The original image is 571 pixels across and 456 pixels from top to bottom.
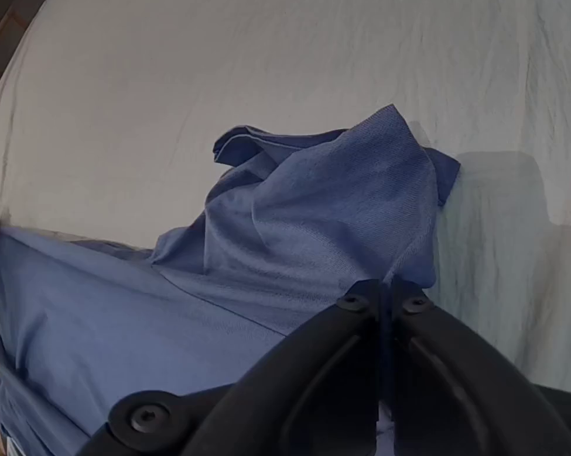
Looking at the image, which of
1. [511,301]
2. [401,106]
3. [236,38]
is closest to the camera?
[511,301]

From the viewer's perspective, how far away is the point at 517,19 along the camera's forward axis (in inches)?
6.50

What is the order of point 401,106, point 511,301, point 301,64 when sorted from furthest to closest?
point 301,64, point 401,106, point 511,301

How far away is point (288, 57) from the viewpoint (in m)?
0.251

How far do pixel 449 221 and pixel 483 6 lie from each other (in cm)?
17.4

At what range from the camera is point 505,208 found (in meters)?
0.158

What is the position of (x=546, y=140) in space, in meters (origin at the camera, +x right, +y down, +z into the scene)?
(0.153, -0.046, 0.149)

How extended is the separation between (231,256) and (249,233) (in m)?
0.018

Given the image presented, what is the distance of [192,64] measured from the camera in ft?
1.009

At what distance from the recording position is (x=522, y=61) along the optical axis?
161 millimetres

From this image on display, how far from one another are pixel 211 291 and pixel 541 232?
0.198 meters

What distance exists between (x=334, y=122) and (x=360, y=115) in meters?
0.019

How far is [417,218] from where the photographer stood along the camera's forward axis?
15.0 cm

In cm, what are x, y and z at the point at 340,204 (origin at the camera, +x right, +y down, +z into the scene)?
(2.7, -1.2, 16.4)

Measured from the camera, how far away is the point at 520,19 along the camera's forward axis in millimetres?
164

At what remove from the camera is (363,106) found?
211mm

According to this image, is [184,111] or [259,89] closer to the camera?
[259,89]

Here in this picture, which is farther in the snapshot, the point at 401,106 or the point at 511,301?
the point at 401,106

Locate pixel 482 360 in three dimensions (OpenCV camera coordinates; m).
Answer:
(0.041, 0.033, 0.064)

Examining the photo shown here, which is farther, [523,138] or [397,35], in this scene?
[397,35]

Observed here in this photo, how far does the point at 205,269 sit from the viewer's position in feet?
0.716

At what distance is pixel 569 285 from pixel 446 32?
0.635 feet

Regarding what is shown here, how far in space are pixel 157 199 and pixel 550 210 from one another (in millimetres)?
291
